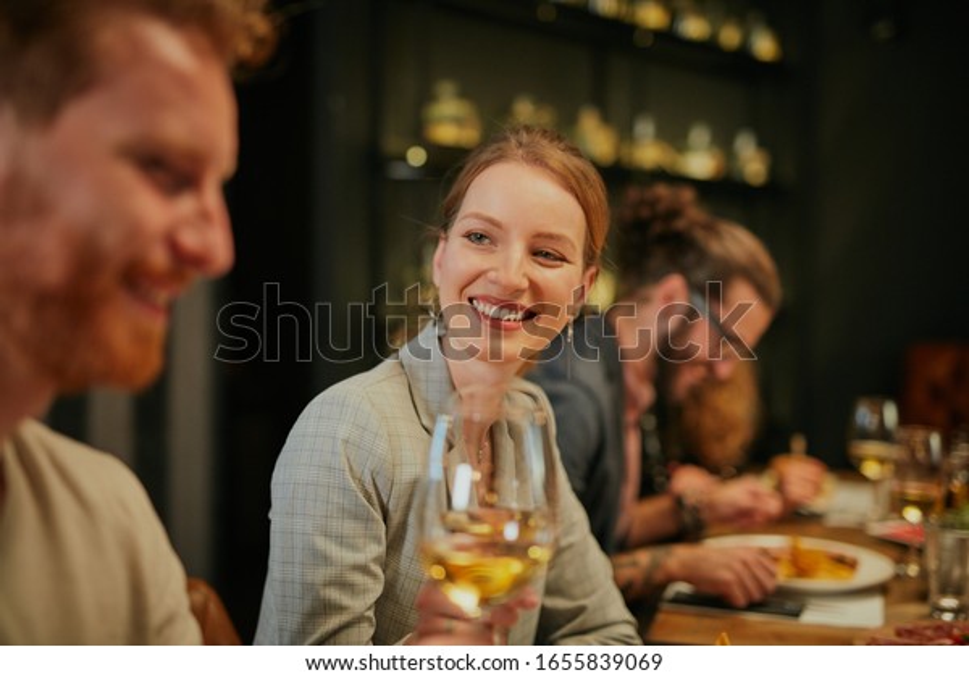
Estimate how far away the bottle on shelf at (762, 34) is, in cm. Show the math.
Opposite edges: (754, 11), (768, 62)
Real size ≈ 18.5 cm
Apparent size = √((768 - 754)² + (62 - 11)²) = 53 px
Focal length ≈ 960 px
Distance = focal length · real size / apparent size = 960 · 18.5 / 53 = 335.1 cm
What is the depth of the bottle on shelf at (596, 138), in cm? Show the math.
Opposite edges: (577, 113), (616, 160)
Real size ≈ 18.6 cm
Apparent size = √((616 - 577)² + (160 - 113)²) = 61 px
Distance = focal length · real size / apparent size = 960 · 18.6 / 61 = 292.7 cm
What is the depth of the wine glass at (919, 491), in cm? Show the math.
Opposite edges: (922, 426), (908, 574)
Real size ≈ 23.5 cm
Apparent size = √((922 - 908)² + (574 - 426)²) = 149 px
Distance = focal length · real size / apparent size = 960 · 23.5 / 149 = 151.4 cm
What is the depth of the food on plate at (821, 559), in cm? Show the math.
Opposite edges: (780, 552), (852, 577)
Real size ≈ 10.4 cm
Apparent size = √((852 - 780)² + (577 - 552)²) = 76 px
Distance = focal length · real size / apparent size = 960 · 10.4 / 76 = 131.4 cm
